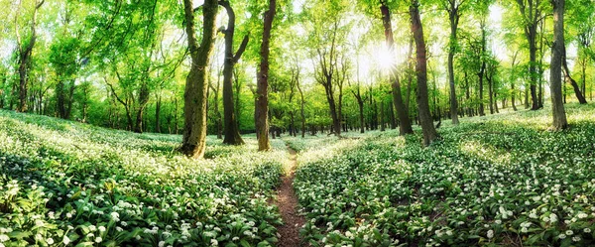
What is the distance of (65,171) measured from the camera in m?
6.80

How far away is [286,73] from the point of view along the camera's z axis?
50.4 metres

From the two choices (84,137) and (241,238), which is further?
(84,137)

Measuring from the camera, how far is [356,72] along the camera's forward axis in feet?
154

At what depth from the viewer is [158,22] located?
15.1 metres

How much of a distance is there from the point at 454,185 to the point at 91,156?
10357 millimetres

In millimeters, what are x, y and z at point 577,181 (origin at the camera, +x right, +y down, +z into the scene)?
(5837, 1198, 6137)

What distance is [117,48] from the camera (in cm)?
1244

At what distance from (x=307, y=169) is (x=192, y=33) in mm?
8090

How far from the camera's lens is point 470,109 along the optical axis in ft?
238

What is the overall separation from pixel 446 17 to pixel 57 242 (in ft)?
117

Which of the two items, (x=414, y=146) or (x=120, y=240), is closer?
(x=120, y=240)

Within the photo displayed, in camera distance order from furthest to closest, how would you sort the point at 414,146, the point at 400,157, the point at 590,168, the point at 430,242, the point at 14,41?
the point at 14,41, the point at 414,146, the point at 400,157, the point at 590,168, the point at 430,242

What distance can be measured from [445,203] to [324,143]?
22855 mm

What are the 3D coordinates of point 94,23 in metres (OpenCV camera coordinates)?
(-8.35, -4.13, 12.13)

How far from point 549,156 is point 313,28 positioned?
3051 cm

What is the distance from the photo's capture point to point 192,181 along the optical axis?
8.16 meters

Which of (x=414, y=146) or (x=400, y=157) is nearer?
(x=400, y=157)

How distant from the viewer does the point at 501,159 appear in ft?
32.4

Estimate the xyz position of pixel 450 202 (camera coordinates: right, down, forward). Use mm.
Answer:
(3455, 1789, 6641)

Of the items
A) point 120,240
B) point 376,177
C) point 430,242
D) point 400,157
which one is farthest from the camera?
point 400,157

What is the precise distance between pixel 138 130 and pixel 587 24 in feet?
183

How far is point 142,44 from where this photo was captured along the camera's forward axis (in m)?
12.9
